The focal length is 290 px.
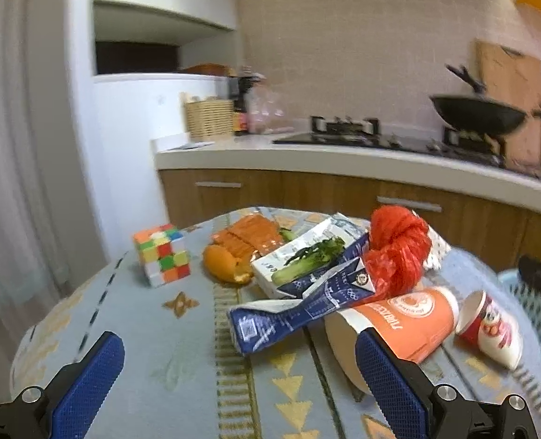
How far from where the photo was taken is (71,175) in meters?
0.64

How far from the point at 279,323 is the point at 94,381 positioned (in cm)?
16.6

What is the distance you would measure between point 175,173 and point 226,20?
2.536 ft

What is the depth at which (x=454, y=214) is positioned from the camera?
0.54 m

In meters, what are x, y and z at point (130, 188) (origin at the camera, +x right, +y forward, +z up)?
(-0.387, 0.744, 0.094)

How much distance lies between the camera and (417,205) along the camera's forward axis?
0.56m

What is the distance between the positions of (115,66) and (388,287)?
124.0cm

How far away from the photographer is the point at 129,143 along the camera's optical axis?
71.6 cm

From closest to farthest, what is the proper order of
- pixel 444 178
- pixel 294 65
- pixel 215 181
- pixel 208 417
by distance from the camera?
pixel 208 417
pixel 444 178
pixel 215 181
pixel 294 65

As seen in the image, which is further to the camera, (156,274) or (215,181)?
(215,181)

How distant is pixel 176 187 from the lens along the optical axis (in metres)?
0.83

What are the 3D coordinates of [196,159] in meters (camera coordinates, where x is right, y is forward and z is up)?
(-0.196, 0.758, 0.165)

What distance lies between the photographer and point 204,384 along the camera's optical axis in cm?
20.8

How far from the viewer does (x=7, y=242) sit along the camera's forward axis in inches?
25.26

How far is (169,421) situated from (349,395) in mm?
146

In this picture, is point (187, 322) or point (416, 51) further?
point (416, 51)

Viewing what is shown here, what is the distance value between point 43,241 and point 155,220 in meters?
0.44

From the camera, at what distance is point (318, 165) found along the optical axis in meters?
0.63

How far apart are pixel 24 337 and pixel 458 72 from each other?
1.05 metres

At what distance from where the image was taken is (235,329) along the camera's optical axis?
0.681ft

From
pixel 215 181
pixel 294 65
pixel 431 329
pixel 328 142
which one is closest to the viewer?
pixel 431 329

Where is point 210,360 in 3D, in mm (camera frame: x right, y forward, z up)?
(-52, 233, -126)

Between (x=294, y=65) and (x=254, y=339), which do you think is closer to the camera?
(x=254, y=339)
